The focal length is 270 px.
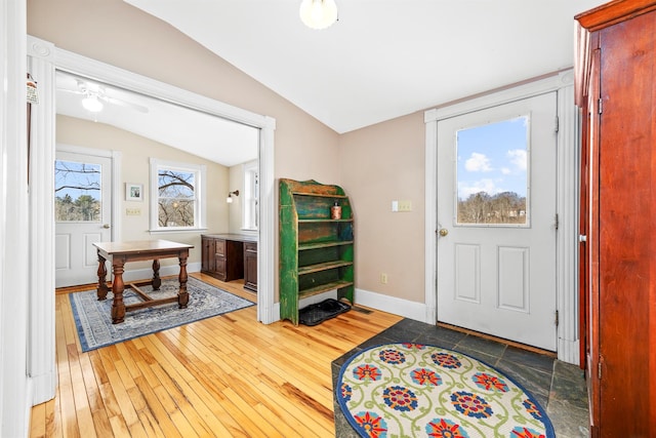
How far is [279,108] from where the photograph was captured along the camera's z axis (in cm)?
292

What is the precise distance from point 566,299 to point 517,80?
5.79ft

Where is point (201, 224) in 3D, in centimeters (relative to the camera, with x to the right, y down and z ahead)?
(-254, 10, 548)

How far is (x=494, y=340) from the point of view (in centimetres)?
240

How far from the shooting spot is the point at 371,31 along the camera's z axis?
198 centimetres

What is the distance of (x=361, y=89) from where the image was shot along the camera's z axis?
2.68 metres

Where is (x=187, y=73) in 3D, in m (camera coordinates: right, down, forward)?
(-1.19, -1.22, 2.29)

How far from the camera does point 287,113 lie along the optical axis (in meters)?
2.99

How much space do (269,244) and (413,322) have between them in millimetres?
1689

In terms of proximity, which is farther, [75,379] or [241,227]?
[241,227]

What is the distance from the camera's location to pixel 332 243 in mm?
3109

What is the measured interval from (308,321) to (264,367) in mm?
847

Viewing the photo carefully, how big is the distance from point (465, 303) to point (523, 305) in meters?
0.45

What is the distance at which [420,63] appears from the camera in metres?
2.20

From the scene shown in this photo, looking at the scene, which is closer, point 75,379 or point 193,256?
point 75,379

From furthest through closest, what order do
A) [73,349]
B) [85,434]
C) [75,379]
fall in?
[73,349] > [75,379] > [85,434]

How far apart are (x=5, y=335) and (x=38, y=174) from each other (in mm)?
1141

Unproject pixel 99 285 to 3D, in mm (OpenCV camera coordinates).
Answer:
(-2881, 842, 3447)

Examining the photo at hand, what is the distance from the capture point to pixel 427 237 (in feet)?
9.09

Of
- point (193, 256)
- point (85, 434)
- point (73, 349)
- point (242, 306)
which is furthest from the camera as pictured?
point (193, 256)

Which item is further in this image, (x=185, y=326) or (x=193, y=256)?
(x=193, y=256)

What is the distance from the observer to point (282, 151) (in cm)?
294

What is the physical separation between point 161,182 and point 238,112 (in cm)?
338
